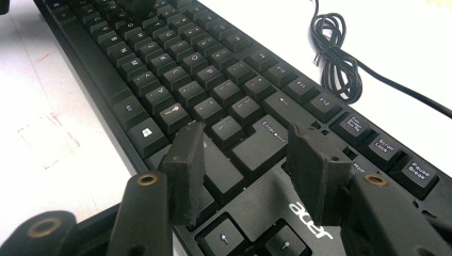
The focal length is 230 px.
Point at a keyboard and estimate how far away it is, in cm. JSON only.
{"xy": [173, 69], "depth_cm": 16.4}
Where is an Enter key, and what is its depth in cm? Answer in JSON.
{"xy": [259, 152], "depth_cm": 12.6}
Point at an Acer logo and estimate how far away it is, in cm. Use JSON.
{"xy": [296, 208], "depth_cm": 11.3}
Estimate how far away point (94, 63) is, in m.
0.173
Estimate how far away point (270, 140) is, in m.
0.130
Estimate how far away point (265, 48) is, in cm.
18.1
